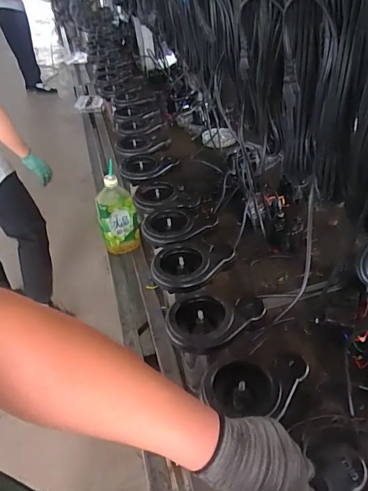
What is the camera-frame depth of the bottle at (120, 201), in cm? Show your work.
Edges: (108, 160), (131, 251)
Physical size parallel to the image plane ≈ 25.3 cm
Apparent size = √((131 - 108)² + (251 - 160)²) = 94 px
Focal length ≈ 390 px
Distance = focal length × physical size / apparent size = 390 × 25.3 / 94 = 105.0 cm
